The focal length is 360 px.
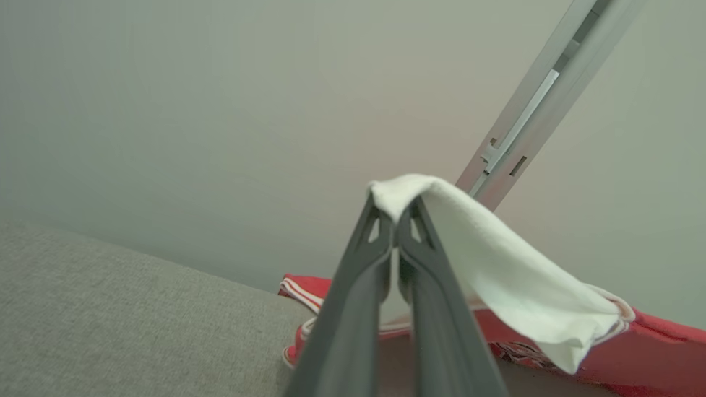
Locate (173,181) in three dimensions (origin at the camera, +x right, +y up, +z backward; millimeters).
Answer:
(-257, 25, -528)

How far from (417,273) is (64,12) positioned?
54.4cm

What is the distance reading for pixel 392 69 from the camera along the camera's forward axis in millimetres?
449

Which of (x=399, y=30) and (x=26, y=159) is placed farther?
(x=26, y=159)

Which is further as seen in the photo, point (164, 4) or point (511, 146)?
point (511, 146)

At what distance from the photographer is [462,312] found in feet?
0.22

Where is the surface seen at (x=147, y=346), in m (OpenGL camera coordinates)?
(-0.114, -0.082, -0.208)

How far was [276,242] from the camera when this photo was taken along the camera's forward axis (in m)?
0.58

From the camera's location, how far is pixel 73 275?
0.23 m

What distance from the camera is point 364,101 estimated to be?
1.540 ft

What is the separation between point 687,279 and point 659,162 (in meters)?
0.30

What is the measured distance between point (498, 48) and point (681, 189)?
405 mm

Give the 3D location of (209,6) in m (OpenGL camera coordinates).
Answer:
(-0.168, 0.227, -0.414)

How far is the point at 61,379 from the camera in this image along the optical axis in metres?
0.17

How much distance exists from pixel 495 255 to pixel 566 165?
1.586 feet

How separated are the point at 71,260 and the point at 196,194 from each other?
31.0 cm

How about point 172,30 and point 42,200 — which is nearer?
point 172,30

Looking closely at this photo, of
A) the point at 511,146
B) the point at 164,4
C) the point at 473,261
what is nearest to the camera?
the point at 473,261

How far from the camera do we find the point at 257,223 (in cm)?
56.4

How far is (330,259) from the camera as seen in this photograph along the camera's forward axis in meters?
0.60

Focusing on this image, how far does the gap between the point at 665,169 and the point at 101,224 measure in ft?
2.89

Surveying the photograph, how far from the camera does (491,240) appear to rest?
0.11 metres

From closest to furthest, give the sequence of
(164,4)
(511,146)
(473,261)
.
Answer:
(473,261) < (164,4) < (511,146)
